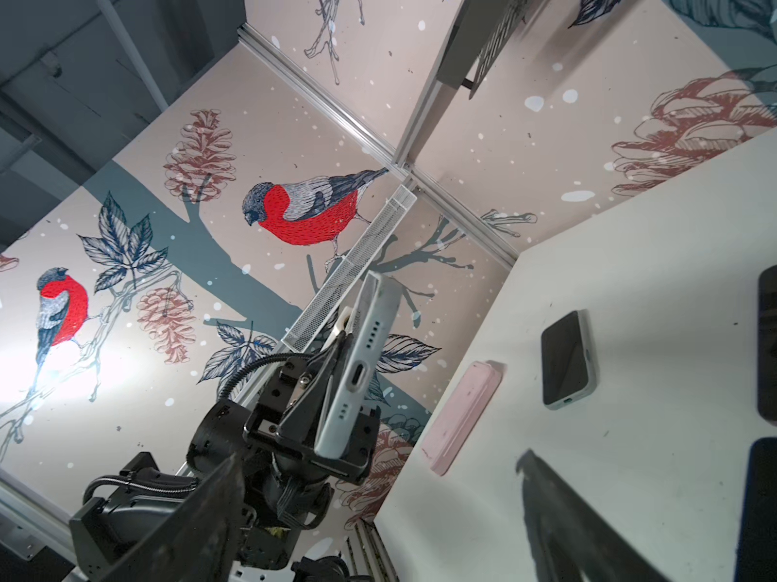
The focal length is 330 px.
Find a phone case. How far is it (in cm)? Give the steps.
Pixel: (454, 423)
Endpoints: (429, 462), (488, 364)
Apparent size = √((488 - 429)² + (462 - 364)²) = 114 px
Actual size ≈ 19.4 cm
Distance from the camera = focal length × actual size / apparent size = 330 × 19.4 / 114 = 56.2 cm
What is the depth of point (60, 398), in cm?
66.3
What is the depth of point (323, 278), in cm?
83.1
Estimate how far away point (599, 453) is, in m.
0.346
